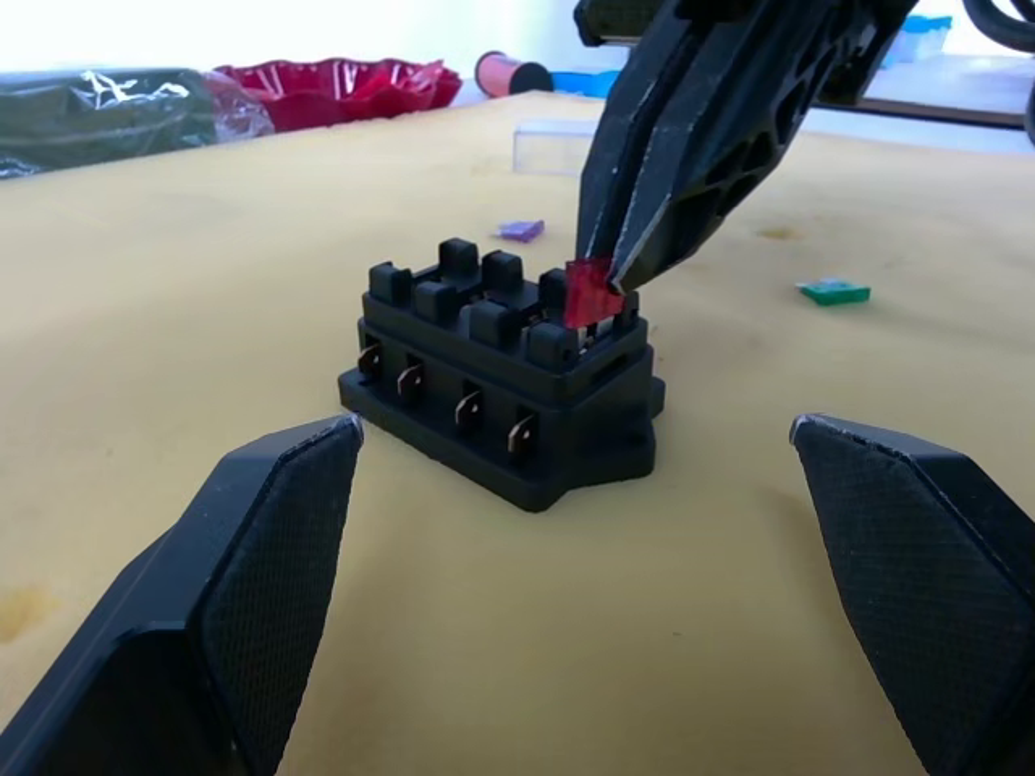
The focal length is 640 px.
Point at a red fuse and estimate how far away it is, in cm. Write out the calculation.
Location: (591, 303)
Edges: (594, 259), (594, 322)
Apparent size = 322 − 259 = 63 px
Actual size ≈ 1.2 cm
Depth = focal length × actual size / apparent size = 640 × 1.2 / 63 = 12.2 cm
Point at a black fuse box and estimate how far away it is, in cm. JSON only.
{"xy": [529, 404], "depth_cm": 12.9}
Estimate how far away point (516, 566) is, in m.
0.116
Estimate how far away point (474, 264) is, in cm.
16.0
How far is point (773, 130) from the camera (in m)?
0.119
